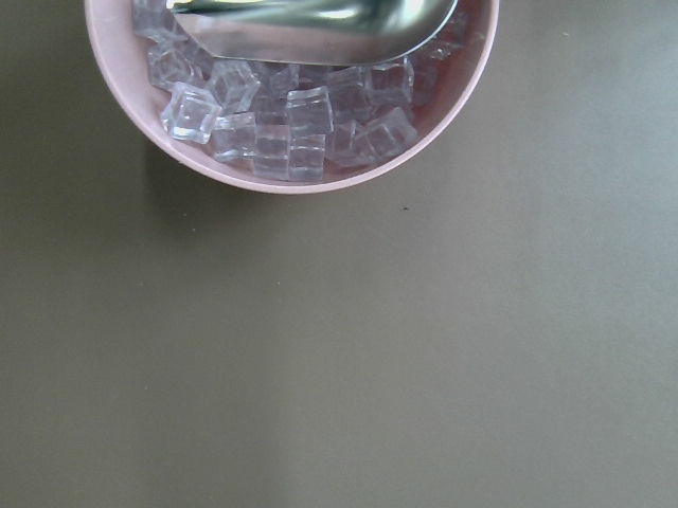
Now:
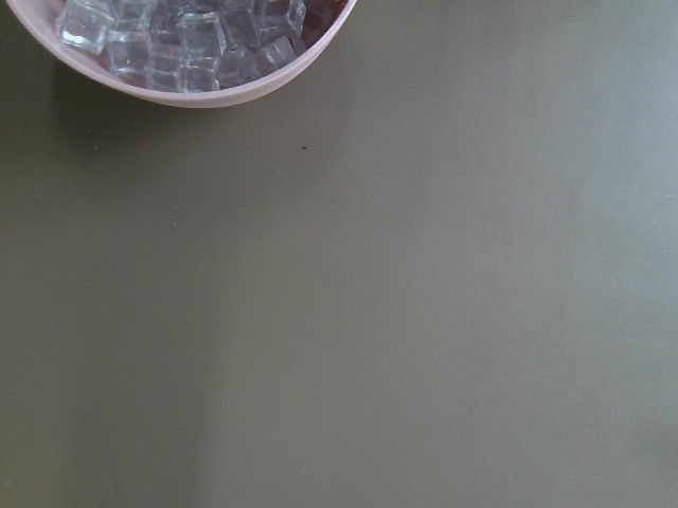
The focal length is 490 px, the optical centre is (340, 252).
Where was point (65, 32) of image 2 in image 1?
[175, 127]
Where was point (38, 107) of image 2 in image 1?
[132, 193]
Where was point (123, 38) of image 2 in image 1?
[225, 123]
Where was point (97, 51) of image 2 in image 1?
[203, 140]
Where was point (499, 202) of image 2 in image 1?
[617, 247]
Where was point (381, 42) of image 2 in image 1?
[476, 90]
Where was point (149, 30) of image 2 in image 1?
[251, 111]
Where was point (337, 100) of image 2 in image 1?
[435, 155]
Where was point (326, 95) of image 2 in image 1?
[424, 152]
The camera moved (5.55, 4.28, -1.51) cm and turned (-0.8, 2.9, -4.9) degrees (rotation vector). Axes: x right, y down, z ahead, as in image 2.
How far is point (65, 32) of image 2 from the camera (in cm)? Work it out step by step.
Match in image 1: (175, 127)
Lens distortion: small
With the camera's turn undone = (175, 127) rotated by (0.8, -2.9, 4.9) degrees = (158, 102)
Parallax in x = 158 - 65 = 93 px
Pixels from centre = 158 - 340 = -182 px
Depth = (focal length · move right - pixels from centre · move ahead) / parallax = (490 · 5.55 - (-182) · (-1.51)) / 93 = (2719.5 - 274.82) / 93 = 2444.68 / 93 = 26.3 cm
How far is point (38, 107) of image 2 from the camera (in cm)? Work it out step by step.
Match in image 1: (132, 193)
Lens distortion: small
With the camera's turn undone = (132, 193) rotated by (0.8, -2.9, 4.9) degrees = (108, 166)
Parallax in x = 108 - 38 = 70 px
Pixels from centre = 108 - 340 = -232 px
Depth = (focal length · move right - pixels from centre · move ahead) / parallax = (490 · 5.55 - (-232) · (-1.51)) / 70 = (2719.5 - 350.32) / 70 = 2369.18 / 70 = 33.8 cm
